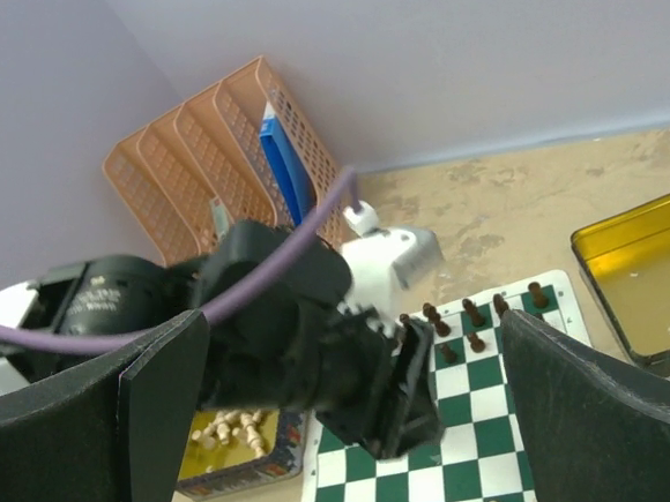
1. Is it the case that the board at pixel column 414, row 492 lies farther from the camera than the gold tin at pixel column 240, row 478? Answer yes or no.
No
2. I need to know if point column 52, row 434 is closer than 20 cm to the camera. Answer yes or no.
Yes
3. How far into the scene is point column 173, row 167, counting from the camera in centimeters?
About 93.4 cm
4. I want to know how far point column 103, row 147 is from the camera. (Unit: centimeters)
About 89.5 cm
